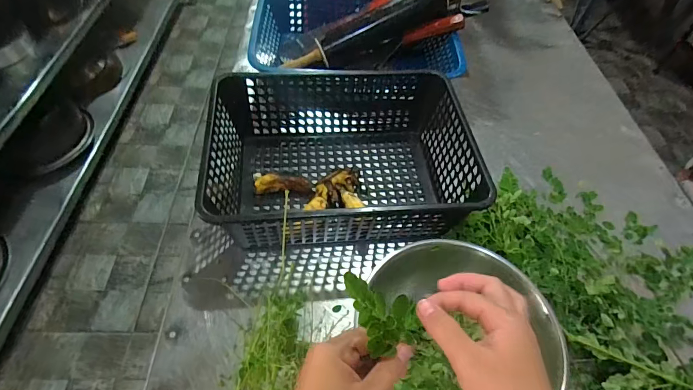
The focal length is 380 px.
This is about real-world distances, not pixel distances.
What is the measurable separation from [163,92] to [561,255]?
207.5 cm

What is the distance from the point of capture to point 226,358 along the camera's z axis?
44.1cm

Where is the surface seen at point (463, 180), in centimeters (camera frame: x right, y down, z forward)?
(16.4, -2.1, 53.6)

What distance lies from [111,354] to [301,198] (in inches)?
40.25

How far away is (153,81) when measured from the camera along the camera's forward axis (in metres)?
2.055

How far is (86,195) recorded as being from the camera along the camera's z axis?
5.106 feet

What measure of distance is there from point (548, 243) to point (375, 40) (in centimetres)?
50.3

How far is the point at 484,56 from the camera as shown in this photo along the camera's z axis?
86.2cm

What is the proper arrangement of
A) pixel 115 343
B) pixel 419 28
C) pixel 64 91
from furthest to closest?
pixel 64 91
pixel 115 343
pixel 419 28

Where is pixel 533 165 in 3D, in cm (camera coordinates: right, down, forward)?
(32.8, -5.2, 67.1)

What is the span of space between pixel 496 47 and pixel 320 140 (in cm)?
51.6

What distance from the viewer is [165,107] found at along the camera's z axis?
6.574 feet

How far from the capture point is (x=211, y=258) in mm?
518

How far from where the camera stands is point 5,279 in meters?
1.197

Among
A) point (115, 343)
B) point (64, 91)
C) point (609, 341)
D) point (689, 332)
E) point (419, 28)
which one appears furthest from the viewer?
point (64, 91)

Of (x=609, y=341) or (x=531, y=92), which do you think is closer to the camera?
(x=609, y=341)

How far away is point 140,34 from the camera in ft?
6.893

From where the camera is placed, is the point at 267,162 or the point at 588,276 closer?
the point at 588,276

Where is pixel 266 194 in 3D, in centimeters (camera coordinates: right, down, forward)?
(-12.1, 0.0, 57.7)

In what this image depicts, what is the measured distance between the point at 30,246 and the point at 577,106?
1.619 m

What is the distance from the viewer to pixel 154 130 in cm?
185.6

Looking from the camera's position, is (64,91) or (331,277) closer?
(331,277)

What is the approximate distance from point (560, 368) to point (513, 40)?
0.786 metres
